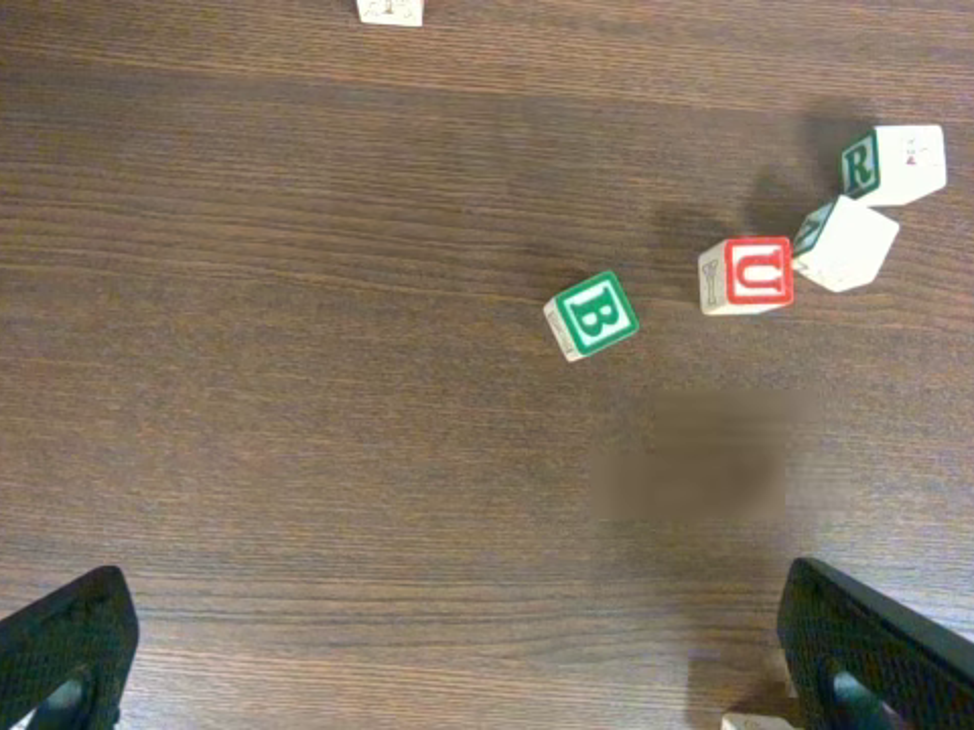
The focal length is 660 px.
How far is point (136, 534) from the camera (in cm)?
31.1
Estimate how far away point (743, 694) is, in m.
0.311
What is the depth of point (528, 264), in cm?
32.4
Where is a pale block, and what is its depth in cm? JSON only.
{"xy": [895, 161], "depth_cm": 29.9}
